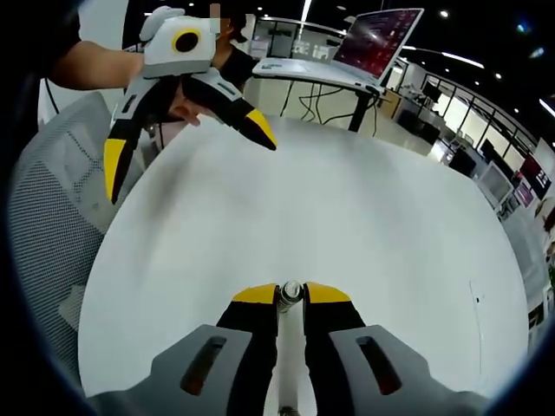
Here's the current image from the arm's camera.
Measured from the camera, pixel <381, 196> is 0.285m away.
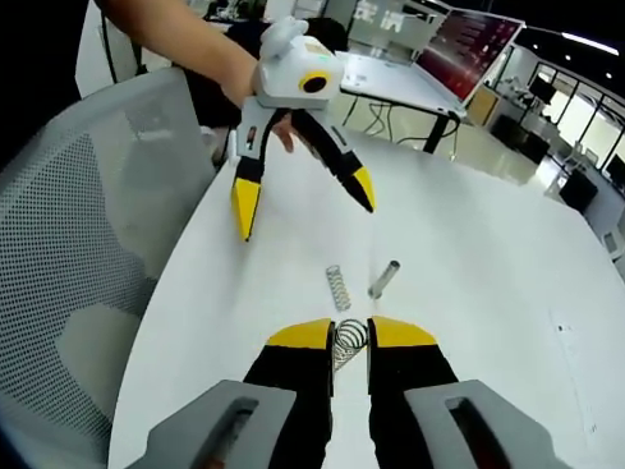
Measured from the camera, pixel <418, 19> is 3.771m away.
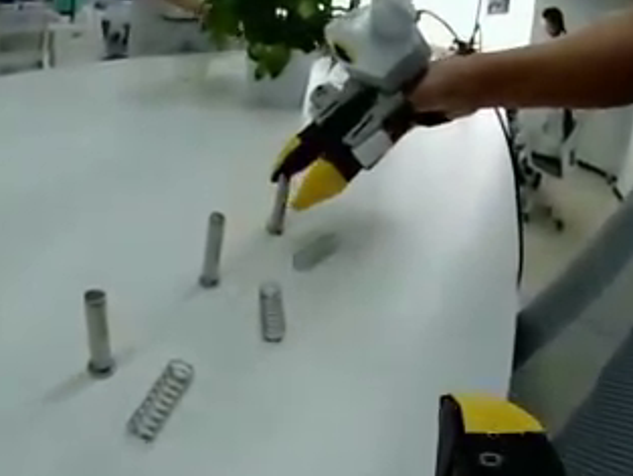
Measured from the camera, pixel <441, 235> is 0.470m away.
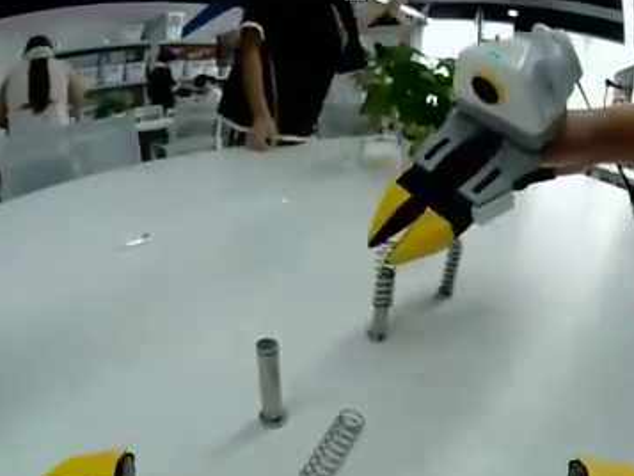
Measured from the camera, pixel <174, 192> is 0.696m away.
